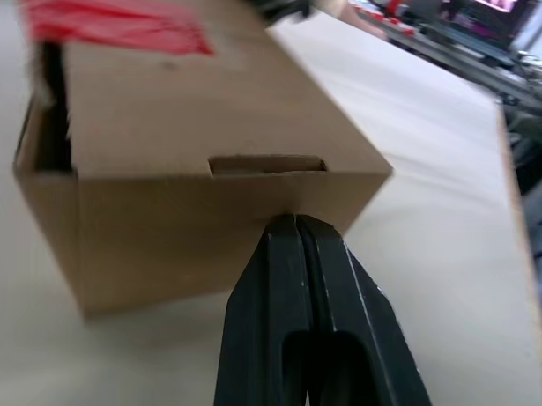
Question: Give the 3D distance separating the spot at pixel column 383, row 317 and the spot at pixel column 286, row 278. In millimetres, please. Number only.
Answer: 19

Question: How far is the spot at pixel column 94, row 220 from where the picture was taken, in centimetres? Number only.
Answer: 7.0

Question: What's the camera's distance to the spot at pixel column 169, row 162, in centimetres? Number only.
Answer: 7.2

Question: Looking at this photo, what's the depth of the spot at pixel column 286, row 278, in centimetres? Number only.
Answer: 6.4

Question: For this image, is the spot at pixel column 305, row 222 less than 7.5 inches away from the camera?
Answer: yes

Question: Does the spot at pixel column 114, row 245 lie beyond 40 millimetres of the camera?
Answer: yes

